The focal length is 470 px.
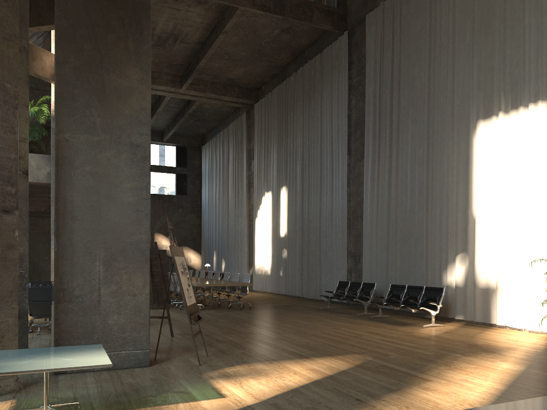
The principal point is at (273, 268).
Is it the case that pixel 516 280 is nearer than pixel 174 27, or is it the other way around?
pixel 516 280

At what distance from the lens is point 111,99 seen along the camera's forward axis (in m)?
5.68

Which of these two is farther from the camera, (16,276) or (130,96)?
(130,96)

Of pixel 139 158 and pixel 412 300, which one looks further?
pixel 412 300

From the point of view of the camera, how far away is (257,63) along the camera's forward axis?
61.9 ft

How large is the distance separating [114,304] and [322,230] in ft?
36.6

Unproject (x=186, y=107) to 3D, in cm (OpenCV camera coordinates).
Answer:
(-440, -810, 2362)

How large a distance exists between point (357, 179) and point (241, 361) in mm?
9655

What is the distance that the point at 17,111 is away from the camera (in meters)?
4.77

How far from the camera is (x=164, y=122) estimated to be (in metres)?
26.9

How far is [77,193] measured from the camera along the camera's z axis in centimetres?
553

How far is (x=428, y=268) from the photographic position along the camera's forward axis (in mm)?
11446

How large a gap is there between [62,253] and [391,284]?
366 inches

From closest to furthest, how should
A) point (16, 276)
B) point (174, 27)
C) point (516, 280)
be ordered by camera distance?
point (16, 276), point (516, 280), point (174, 27)

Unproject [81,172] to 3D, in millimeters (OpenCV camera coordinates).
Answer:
(-2270, -1133, 5550)

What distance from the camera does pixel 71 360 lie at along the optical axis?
3.67m

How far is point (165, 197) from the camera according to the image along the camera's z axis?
29.4 m

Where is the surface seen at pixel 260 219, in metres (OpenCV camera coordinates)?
(-0.59, -2.21, 21.02)

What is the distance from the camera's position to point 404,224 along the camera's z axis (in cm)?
1230

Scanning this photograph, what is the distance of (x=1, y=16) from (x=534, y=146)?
8.83m

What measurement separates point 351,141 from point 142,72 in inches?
395

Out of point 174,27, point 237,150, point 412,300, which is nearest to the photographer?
point 412,300

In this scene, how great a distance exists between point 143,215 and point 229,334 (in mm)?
3430
